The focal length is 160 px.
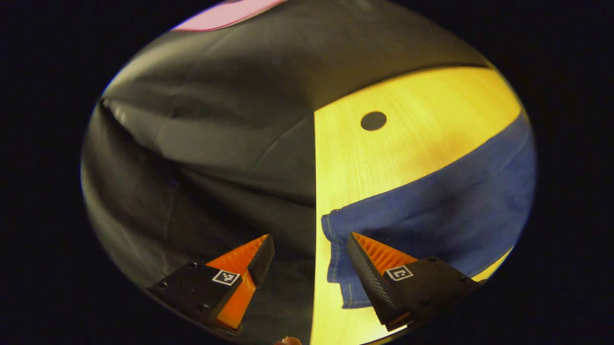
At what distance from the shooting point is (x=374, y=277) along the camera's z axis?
0.066 m

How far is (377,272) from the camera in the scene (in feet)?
0.224

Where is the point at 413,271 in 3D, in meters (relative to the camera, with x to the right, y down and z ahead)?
(0.061, 0.063, 0.055)

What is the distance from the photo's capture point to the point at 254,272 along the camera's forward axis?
0.084m

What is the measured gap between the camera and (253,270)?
8.3cm

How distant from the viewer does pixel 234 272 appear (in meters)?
0.068

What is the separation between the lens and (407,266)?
0.063 meters

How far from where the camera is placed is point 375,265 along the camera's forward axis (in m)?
0.077

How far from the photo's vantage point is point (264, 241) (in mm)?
125

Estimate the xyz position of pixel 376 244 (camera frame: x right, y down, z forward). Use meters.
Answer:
(0.058, 0.066, 0.107)

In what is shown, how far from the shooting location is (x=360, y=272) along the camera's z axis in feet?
0.291
